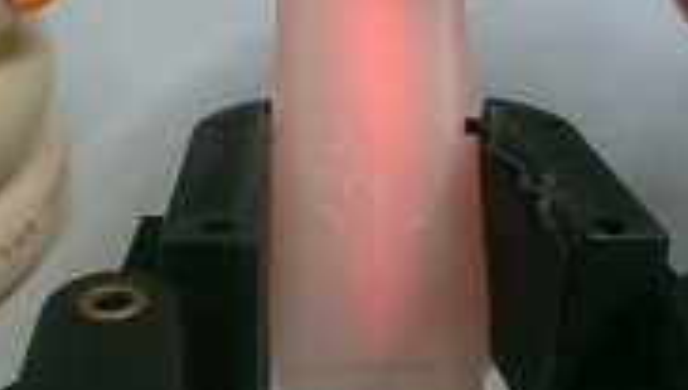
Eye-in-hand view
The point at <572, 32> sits 0.32 m from the camera.
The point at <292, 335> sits 0.08 m from the camera.
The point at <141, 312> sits 0.07 m from the camera.
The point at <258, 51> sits 0.29 m from the camera.
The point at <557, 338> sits 0.08 m from the camera.
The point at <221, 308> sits 0.07 m from the camera.
